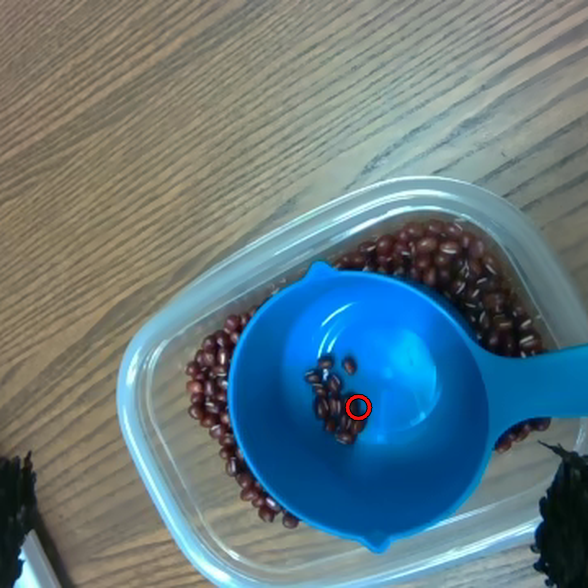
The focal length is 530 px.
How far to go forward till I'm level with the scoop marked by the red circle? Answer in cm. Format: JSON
{"answer_cm": 10.3}
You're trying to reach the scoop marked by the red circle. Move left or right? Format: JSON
{"answer": "right"}
